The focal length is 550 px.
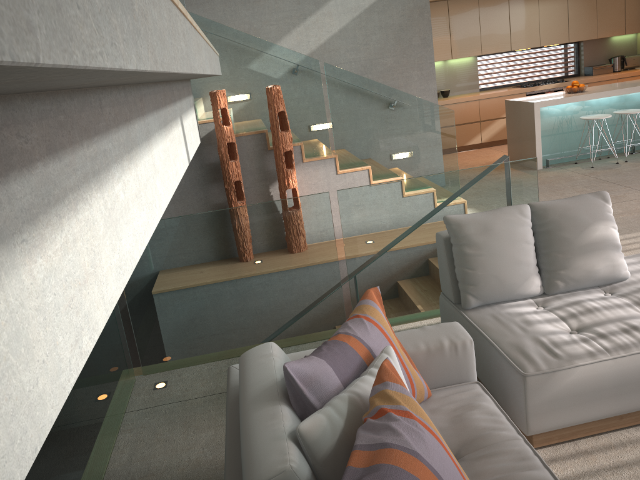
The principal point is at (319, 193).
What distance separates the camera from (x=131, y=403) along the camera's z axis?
126 inches

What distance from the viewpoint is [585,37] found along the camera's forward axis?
946 centimetres

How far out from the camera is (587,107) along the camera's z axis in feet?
24.5

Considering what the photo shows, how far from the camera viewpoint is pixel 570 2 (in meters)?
9.29

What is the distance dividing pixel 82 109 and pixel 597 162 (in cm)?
725

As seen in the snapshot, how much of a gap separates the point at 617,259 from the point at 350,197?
4.98 ft

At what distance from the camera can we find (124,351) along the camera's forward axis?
10.8 ft

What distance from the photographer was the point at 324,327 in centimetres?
361

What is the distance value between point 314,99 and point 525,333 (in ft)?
11.1

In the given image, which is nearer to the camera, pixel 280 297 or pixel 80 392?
pixel 80 392

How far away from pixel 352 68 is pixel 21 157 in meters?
5.96

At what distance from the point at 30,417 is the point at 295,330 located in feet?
9.05

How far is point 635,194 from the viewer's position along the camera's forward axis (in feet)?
18.9

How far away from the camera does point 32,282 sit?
0.98m

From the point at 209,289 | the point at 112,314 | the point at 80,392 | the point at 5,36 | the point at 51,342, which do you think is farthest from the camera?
the point at 209,289

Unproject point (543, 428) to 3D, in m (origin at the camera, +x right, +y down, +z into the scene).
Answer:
(0.95, 0.99, 2.34)

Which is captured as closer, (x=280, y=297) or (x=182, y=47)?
(x=182, y=47)

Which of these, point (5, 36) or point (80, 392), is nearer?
point (5, 36)

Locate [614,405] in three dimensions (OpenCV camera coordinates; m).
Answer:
(1.26, 0.91, 2.36)

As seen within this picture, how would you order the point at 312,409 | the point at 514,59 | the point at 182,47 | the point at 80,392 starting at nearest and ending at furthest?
the point at 182,47 < the point at 312,409 < the point at 80,392 < the point at 514,59

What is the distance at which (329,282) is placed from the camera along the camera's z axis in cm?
355

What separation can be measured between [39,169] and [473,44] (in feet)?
29.6

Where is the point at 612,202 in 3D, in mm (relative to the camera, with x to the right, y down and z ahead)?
(2973, 87, 5608)
